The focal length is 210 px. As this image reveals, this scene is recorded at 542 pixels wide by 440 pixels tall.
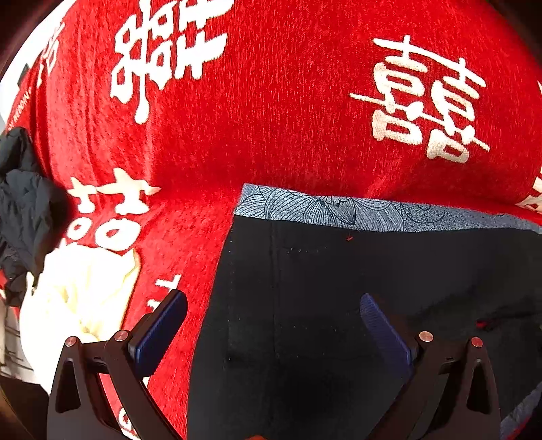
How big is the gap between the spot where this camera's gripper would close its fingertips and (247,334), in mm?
74

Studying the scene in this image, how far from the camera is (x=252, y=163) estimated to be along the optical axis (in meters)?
0.26

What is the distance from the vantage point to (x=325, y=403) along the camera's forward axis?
0.393 ft

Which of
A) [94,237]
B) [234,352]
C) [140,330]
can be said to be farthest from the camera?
[94,237]

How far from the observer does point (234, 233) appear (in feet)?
0.79

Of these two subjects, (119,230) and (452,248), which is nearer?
(452,248)

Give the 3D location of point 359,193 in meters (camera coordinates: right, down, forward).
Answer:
(0.122, -0.053, 0.274)

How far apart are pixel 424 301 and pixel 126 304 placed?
1.102ft

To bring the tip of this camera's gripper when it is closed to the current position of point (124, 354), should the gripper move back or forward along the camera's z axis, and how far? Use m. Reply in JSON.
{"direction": "back", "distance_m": 0.077}

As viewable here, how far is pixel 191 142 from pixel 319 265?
0.719 ft

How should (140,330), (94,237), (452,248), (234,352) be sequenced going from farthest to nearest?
(94,237)
(452,248)
(234,352)
(140,330)

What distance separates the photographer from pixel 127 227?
0.944ft

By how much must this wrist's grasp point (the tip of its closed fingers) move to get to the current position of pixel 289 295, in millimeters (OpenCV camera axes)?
(16, 27, 62)

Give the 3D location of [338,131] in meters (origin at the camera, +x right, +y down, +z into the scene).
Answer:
(0.079, -0.118, 0.221)

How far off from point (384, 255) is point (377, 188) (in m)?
0.10

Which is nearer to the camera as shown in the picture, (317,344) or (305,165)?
(317,344)

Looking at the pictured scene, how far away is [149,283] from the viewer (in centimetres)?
22.0

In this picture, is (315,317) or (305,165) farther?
(305,165)

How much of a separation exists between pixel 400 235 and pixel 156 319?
0.25m

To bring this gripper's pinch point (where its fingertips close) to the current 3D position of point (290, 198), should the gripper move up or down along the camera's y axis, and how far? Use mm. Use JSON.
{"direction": "up", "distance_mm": 74}

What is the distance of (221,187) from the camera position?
29.3 centimetres

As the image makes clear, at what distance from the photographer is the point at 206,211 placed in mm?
287

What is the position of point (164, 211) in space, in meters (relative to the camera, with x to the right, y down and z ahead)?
(-0.174, -0.031, 0.301)

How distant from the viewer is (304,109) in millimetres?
208

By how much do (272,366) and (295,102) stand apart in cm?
26.5

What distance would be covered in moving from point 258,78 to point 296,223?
174mm

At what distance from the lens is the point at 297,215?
0.24 metres
